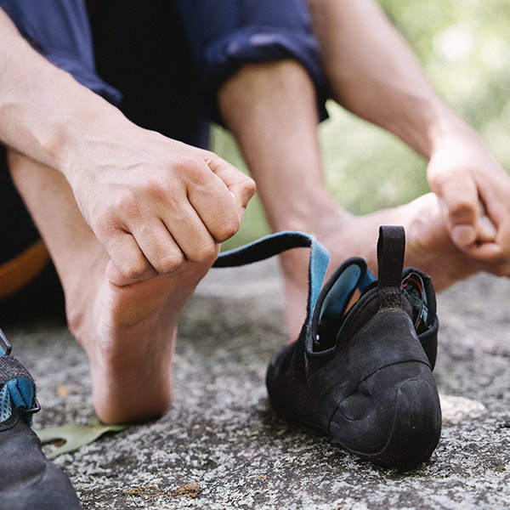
From the camera, how far is the shoe heel loop? Tell me briefly.

Depth: 57.4 cm.

Camera-to-dark shoe upper near column 366, row 361 range? Answer in a sentence.

The dark shoe upper near column 366, row 361 sits about 57.2 cm away.

Using depth, how far is the dark shoe upper near column 366, row 361 from the shoe heel loop near column 390, row 265? Tell me briefly.

Looks like 6.2 cm.

Give me the range from the camera to the point at column 339, row 249. Tell me briefly.

Roughly 79.7 cm from the viewpoint.

I'd like to know the distance between the point at column 490, row 426 and the point at column 339, row 249. Tell me briefly.

Straight line: 22.1 cm.

